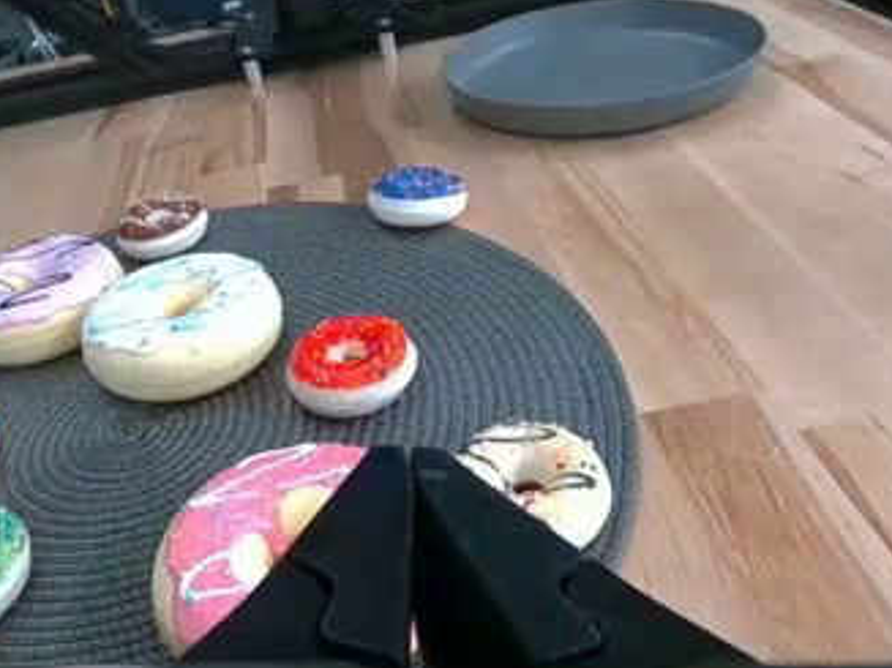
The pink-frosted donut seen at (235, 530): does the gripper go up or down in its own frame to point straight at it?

Down

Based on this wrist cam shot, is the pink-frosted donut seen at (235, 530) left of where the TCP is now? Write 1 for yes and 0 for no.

1

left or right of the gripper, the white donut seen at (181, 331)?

Left

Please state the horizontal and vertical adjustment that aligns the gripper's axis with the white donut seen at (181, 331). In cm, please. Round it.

7 cm to the left, 7 cm down

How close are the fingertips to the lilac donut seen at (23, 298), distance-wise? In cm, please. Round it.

32 cm

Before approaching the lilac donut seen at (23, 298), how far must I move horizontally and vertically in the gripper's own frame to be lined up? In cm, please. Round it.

15 cm to the left, 7 cm down

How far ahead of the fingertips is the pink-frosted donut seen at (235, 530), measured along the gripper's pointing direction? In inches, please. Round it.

5 in

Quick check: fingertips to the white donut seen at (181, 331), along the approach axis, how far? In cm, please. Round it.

23 cm

